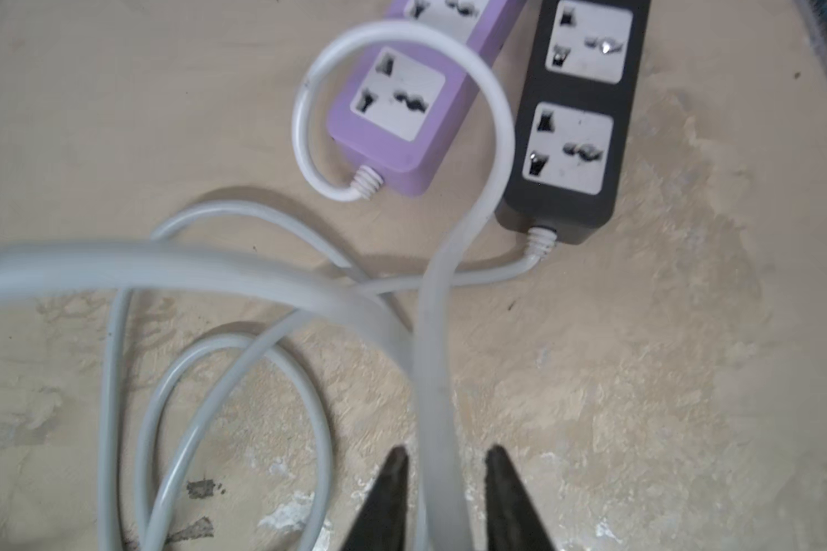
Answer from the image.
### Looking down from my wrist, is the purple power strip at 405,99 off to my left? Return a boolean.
true

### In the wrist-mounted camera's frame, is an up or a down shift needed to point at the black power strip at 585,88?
up

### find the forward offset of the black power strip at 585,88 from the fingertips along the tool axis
0.122 m

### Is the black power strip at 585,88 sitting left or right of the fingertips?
right

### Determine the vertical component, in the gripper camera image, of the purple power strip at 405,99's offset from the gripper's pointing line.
up 0.073 m

